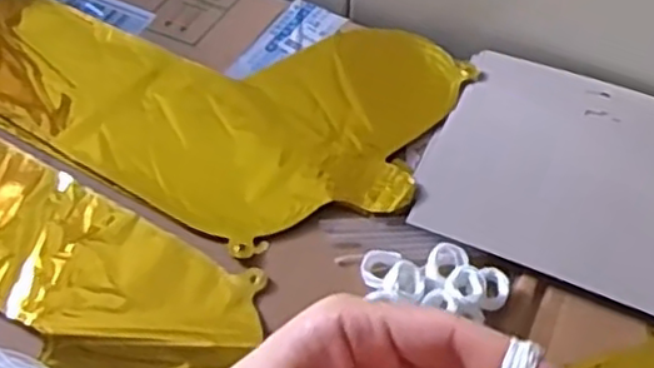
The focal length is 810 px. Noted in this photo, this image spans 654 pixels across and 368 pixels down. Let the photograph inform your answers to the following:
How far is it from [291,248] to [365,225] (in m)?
0.052

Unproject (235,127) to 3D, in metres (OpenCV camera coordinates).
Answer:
(-0.067, -0.042, 0.591)

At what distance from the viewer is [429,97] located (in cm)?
61.8

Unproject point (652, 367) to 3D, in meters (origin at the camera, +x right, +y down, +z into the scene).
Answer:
(0.193, 0.109, 0.488)

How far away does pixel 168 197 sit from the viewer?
0.552m

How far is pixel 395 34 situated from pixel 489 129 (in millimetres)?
139

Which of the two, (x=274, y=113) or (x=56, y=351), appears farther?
(x=274, y=113)

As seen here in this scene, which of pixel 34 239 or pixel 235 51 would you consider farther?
pixel 235 51

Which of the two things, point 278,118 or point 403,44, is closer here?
point 278,118

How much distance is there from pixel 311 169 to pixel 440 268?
11.8 cm

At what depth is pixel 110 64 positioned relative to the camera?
0.635 meters

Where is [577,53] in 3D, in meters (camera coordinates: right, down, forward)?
(0.219, -0.114, 0.714)

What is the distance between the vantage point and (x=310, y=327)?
10.01 inches

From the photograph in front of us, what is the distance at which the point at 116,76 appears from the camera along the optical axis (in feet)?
2.055

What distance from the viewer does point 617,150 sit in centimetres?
58.4

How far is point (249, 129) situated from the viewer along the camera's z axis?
0.590 m

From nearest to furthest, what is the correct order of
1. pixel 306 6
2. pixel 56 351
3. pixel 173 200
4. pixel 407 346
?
pixel 407 346 < pixel 56 351 < pixel 173 200 < pixel 306 6

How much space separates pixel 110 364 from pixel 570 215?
31.1cm

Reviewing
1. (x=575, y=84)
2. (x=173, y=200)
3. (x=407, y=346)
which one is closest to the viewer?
(x=407, y=346)

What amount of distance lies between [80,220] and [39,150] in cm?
7.5

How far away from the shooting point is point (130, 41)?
0.650 meters

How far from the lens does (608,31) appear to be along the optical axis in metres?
0.692

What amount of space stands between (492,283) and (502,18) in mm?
295
